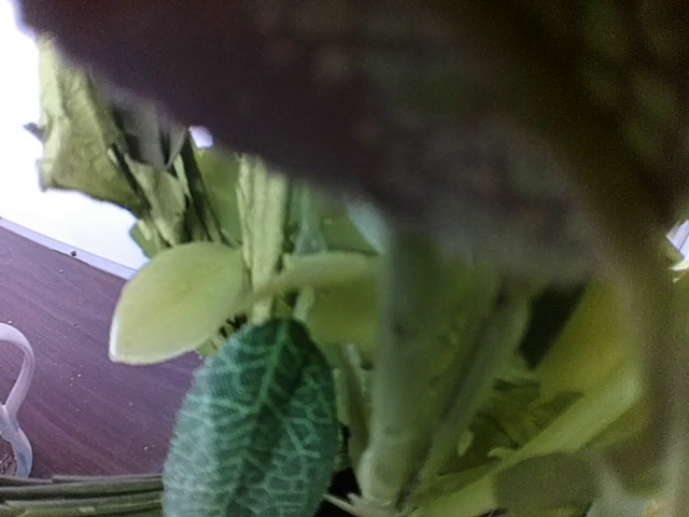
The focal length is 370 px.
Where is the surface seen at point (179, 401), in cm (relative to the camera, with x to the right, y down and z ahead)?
(-15.2, 12.9, 28.3)

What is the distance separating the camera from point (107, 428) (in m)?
0.242

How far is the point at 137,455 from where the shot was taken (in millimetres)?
231

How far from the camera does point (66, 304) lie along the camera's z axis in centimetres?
34.2

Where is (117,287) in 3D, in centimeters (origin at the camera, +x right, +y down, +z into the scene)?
(-28.5, 3.8, 38.7)

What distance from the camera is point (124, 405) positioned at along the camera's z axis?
265 mm

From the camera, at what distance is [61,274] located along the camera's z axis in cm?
38.1

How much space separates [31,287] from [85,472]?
11.14 inches

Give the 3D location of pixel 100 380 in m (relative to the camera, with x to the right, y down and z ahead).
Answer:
(-0.238, 0.118, 0.278)

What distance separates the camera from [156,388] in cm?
28.9

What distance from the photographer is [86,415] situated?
0.802 feet

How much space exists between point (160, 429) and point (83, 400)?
8.6cm

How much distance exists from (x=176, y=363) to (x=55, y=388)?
5.17 inches

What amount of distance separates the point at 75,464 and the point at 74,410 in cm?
5.5

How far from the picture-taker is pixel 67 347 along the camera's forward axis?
296 millimetres

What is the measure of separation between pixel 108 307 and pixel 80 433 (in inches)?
6.49

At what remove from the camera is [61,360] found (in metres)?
0.281
